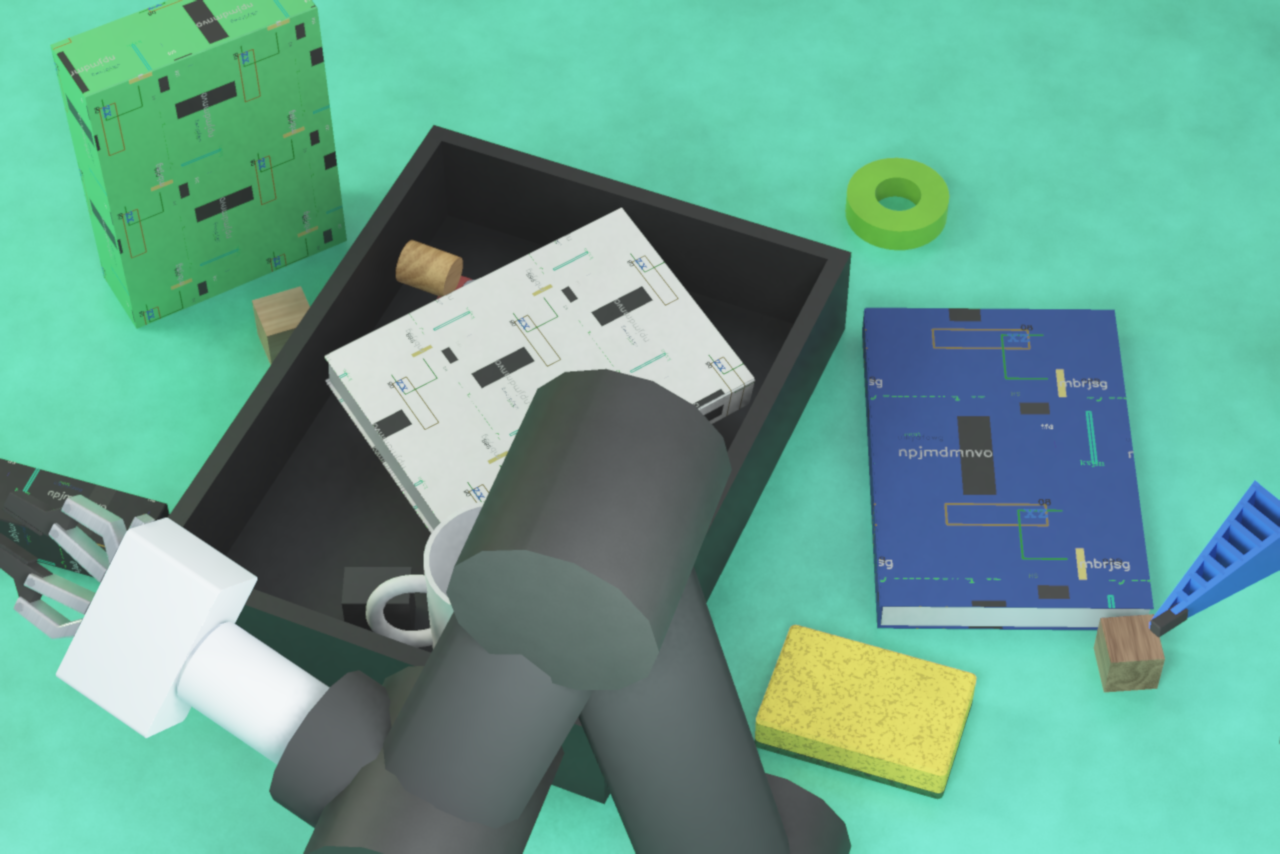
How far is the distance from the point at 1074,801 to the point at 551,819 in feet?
0.997

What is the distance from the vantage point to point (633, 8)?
78.91 inches

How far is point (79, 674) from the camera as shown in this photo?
1335mm

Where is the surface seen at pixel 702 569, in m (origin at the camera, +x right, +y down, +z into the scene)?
(0.037, 0.085, 1.621)

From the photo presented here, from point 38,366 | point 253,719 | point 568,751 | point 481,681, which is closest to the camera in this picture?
point 481,681

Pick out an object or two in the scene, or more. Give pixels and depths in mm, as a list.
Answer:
- sponge (865,711): 1577 mm
- book (1001,470): 1696 mm

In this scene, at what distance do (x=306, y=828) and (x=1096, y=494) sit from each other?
0.528 metres

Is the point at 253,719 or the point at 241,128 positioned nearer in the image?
the point at 253,719

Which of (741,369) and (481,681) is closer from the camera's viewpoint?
(481,681)

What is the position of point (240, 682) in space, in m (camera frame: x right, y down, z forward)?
(-0.193, 0.124, 1.309)

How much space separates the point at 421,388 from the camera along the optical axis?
1.675 metres

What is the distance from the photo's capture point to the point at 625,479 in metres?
1.164

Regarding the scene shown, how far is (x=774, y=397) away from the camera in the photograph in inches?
65.67

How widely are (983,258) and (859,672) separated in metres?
0.375

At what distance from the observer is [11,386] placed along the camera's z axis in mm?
1774

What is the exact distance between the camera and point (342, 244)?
1853 millimetres

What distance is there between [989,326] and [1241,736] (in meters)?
0.329

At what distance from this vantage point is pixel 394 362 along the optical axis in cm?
168.3
